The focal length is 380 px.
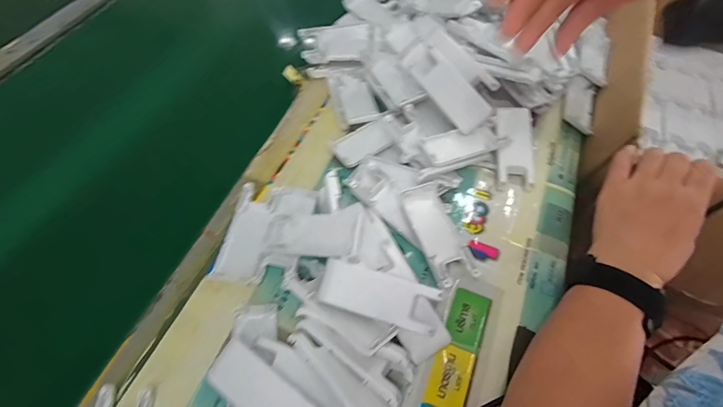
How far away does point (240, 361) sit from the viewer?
307 mm

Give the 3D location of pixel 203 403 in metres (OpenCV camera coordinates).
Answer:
(-0.132, 0.167, 0.316)

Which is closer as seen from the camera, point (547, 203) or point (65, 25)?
point (547, 203)

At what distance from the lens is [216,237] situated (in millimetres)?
394

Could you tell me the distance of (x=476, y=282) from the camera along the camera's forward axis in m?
0.363

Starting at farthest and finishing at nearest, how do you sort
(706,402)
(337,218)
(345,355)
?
(337,218) → (345,355) → (706,402)

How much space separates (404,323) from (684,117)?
0.679 metres

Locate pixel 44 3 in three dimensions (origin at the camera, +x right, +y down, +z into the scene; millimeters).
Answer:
(-514, -325, 615)

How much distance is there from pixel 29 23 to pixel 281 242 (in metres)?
0.592

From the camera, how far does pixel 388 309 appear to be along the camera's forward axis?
31.6 centimetres

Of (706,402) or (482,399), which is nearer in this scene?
(706,402)

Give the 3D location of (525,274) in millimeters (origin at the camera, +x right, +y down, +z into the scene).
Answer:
(159, 69, 366)

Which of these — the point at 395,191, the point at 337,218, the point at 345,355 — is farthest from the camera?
the point at 395,191

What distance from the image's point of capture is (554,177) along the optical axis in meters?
0.426

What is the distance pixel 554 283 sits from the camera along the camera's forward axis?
364 millimetres

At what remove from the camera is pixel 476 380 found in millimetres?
318

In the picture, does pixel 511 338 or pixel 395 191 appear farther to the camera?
pixel 395 191

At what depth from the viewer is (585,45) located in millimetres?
521

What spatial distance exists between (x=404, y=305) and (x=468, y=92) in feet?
0.797

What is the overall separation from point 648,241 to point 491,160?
0.172 m

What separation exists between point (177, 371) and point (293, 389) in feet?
0.349

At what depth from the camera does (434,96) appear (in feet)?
1.404

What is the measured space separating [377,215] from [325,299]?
104mm
